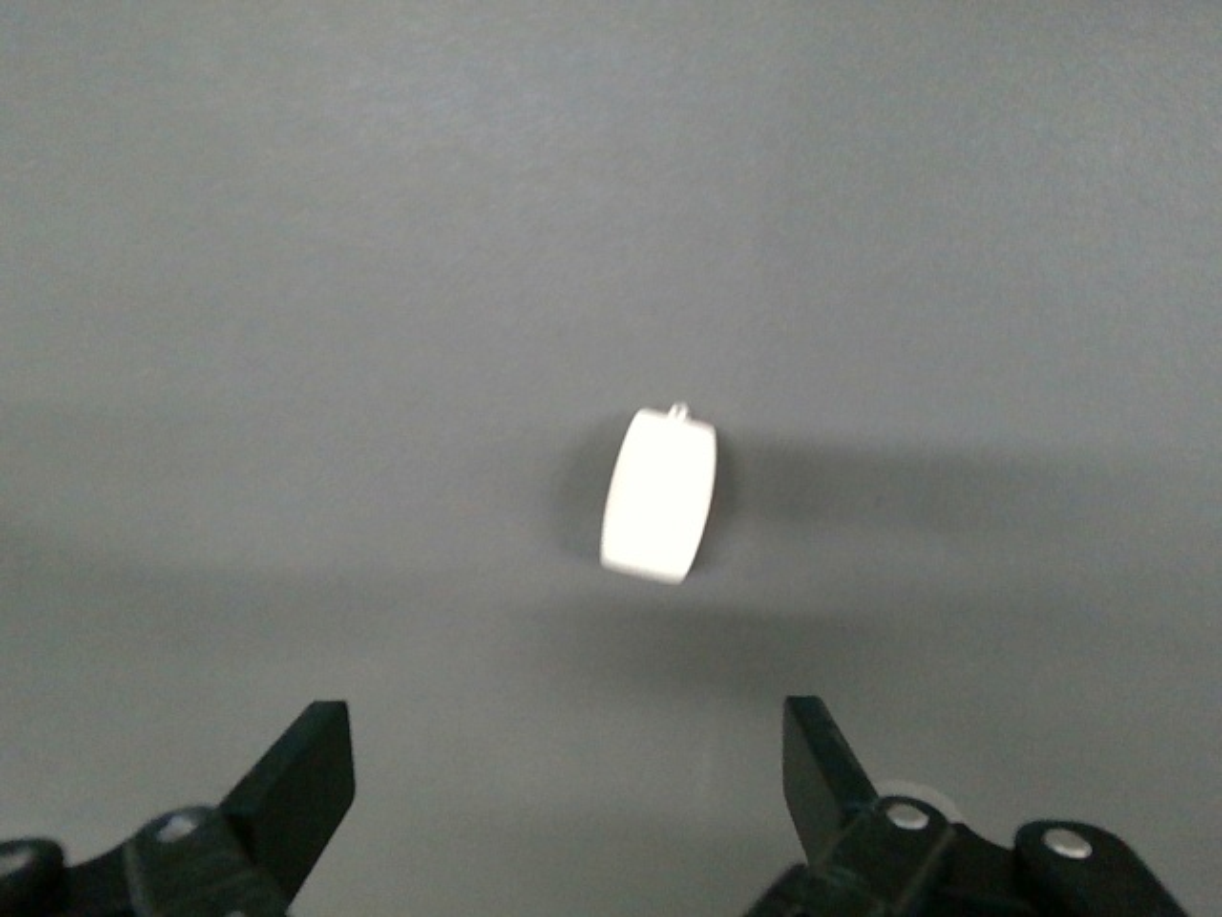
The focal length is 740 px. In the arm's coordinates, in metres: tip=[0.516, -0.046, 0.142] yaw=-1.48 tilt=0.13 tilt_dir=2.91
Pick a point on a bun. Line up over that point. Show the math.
Bun: pixel (661, 497)
Going straight down, the gripper lands at: (605, 545)
Error right in the image ≈ 0.022 m
Error up in the image ≈ 0.028 m
Image right, in the arm's axes = (cos(yaw), sin(yaw)) = (cos(-1.48), sin(-1.48)) = (0.091, -0.996)
Image up, in the arm's axes = (-sin(yaw), cos(yaw)) = (0.996, 0.091)
Move = error right × image right + error up × image up = 0.022 × (0.091, -0.996) + 0.028 × (0.996, 0.091) = (0.030, -0.019) m
New position = tip + move = (0.516, -0.046) + (0.030, -0.019) = (0.546, -0.065) m
Distance to move = √(0.030² + (-0.019)²) = 0.036 m
Lined up before the move (within 0.02 m)? 0.036 ≥ 0.02, so no
